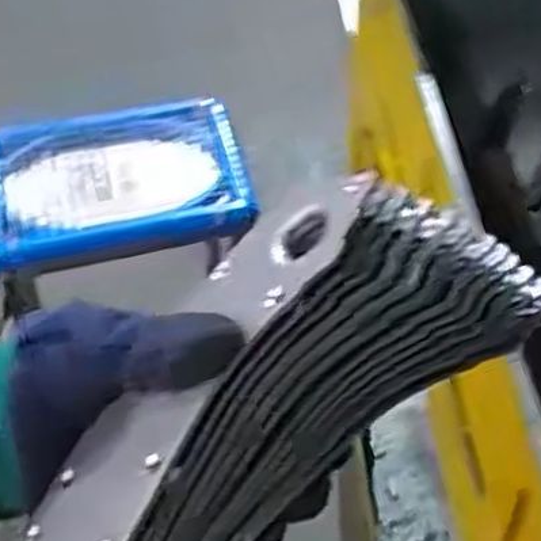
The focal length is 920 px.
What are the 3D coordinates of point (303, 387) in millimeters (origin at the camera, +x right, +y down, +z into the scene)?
(13, 44, 353)

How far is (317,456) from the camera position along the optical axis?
1.201 ft

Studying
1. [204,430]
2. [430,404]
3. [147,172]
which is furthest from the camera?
[430,404]

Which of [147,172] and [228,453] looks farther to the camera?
[147,172]

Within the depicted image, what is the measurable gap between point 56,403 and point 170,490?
6.4cm

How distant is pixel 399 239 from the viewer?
35.4 centimetres

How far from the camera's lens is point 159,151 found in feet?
4.014

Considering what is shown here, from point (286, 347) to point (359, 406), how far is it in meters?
0.050

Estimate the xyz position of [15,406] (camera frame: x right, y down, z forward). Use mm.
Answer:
(-95, 50, 361)

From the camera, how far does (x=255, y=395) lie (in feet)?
1.117

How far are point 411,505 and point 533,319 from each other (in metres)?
0.958

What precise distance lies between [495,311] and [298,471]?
10.6 cm

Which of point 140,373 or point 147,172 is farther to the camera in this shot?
point 147,172

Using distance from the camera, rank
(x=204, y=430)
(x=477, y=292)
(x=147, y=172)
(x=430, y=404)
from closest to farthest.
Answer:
(x=204, y=430) < (x=477, y=292) < (x=147, y=172) < (x=430, y=404)

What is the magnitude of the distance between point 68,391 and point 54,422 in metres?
0.018

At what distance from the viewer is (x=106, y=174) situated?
1.223 meters

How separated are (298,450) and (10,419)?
10.9 centimetres

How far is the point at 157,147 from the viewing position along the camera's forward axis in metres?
1.220

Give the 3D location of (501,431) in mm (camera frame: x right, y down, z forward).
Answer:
(329, 229, 1309)

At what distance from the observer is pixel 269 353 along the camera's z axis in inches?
13.24

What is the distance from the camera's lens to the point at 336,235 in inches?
13.07

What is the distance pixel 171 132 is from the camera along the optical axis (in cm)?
122.7

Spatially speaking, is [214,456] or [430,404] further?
[430,404]
